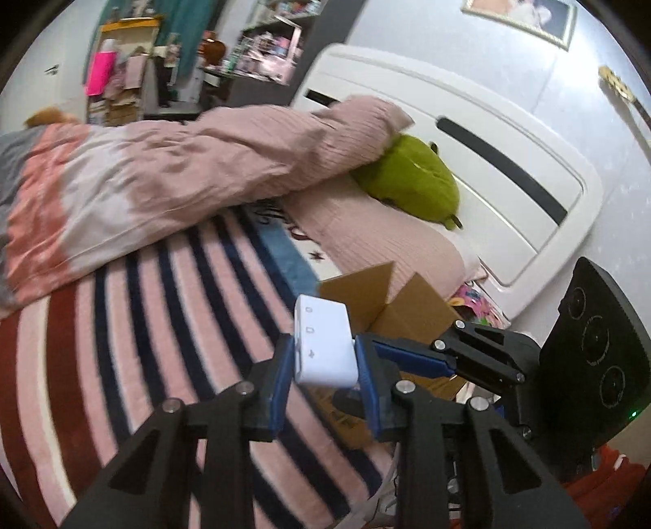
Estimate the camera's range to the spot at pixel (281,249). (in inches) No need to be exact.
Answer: 21
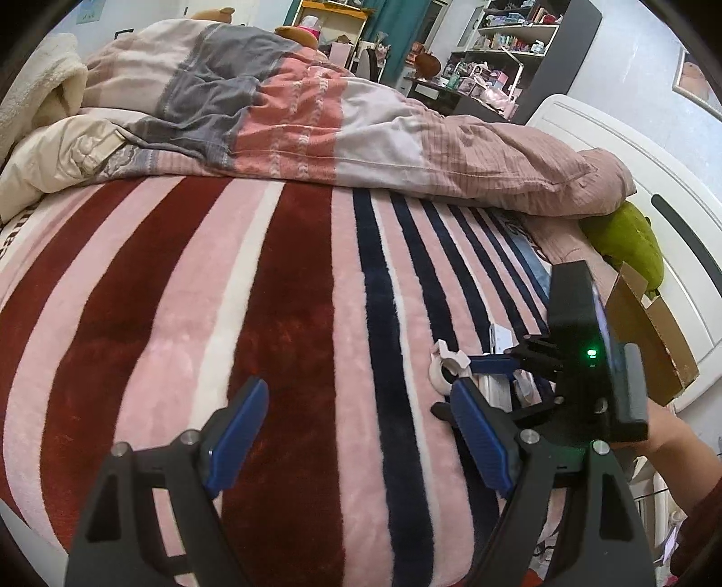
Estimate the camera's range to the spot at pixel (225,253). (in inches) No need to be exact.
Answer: 10
